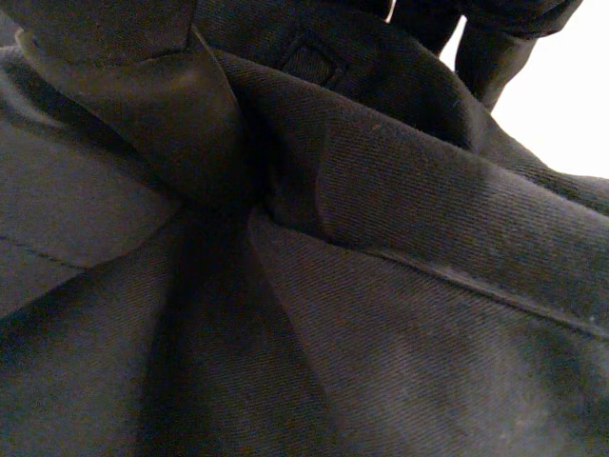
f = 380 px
the surface at [594, 166] z-depth: 54.3 cm.
the surface at [568, 150] distance from lens: 54.5 cm.
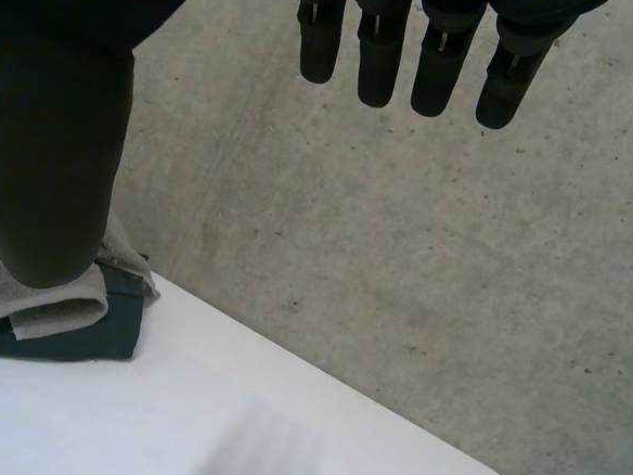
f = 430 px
the surface at [115, 460] z-depth: 35.1 cm.
the surface at [398, 449] distance from lens: 58.8 cm.
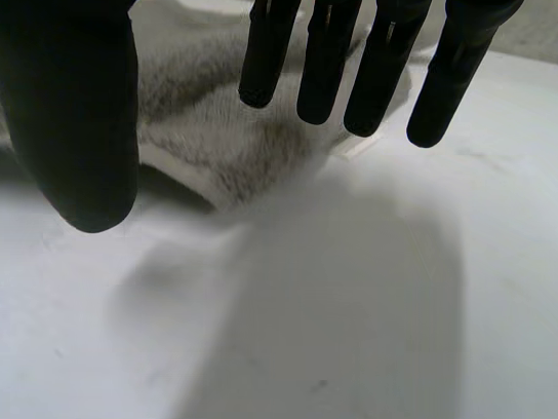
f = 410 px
the surface at [409, 268] z-depth: 16.2 cm.
the surface at [508, 225] distance from lens: 19.6 cm.
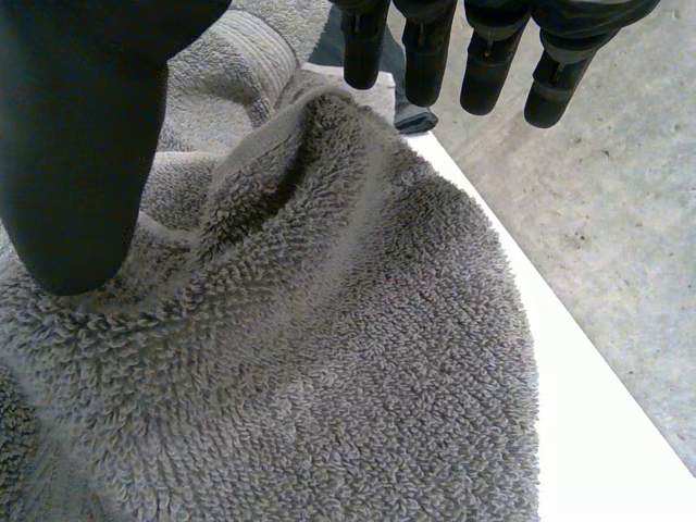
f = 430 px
the surface at [693, 321] z-depth: 53.8 cm.
the surface at [670, 335] distance from lens: 55.4 cm.
